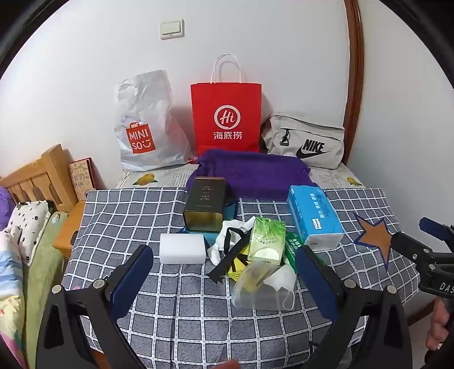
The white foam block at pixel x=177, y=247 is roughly 0.055 m across.
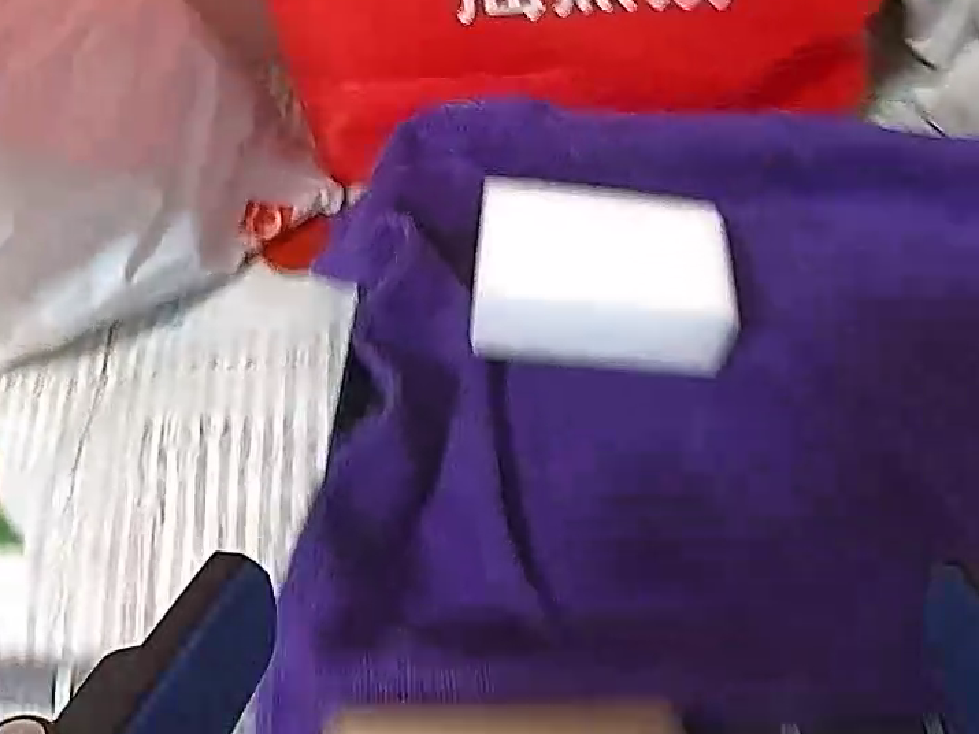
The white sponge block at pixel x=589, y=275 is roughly 0.080 m across.
